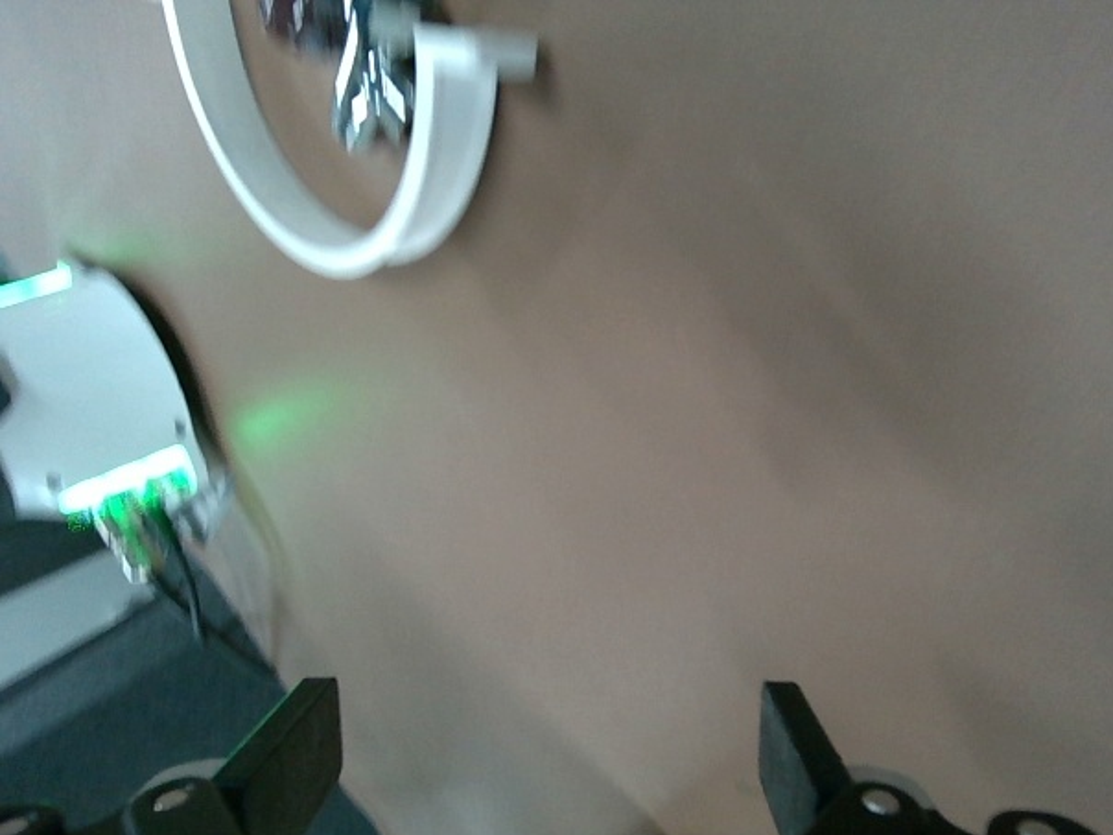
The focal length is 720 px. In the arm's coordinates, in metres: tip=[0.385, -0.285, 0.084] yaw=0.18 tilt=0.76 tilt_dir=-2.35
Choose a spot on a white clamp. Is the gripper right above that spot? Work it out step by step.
White clamp: pixel (461, 63)
Where the gripper would land: (737, 534)
Offset right in the picture ≈ -0.083 m
Offset up in the picture ≈ 0.133 m
Picture right, in the arm's axes = (cos(yaw), sin(yaw)) = (cos(0.18), sin(0.18)) = (0.984, 0.179)
Picture up, in the arm's axes = (-sin(yaw), cos(yaw)) = (-0.179, 0.984)
Move = offset right · picture right + offset up · picture up = -0.083 · (0.984, 0.179) + 0.133 · (-0.179, 0.984) = (-0.105, 0.116) m
Goal = tip + move = (0.385, -0.285) + (-0.105, 0.116) = (0.280, -0.169) m
Distance to move = √((-0.105)² + 0.116²) = 0.156 m
Lined up (within 0.02 m)? 0.156 ≥ 0.02, so no
